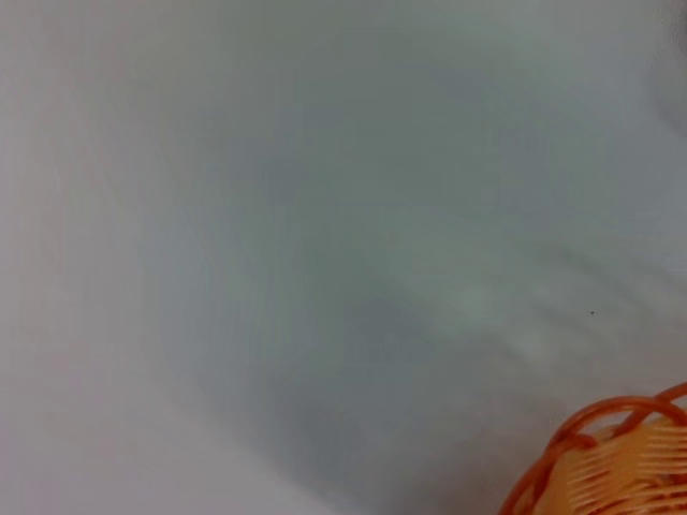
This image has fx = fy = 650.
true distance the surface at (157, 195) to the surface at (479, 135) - 0.12 meters
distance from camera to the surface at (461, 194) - 0.24 meters
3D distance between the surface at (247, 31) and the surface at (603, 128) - 0.14 meters
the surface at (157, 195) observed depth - 0.23 meters
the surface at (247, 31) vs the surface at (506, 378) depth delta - 0.03 meters
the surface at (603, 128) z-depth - 0.25 meters
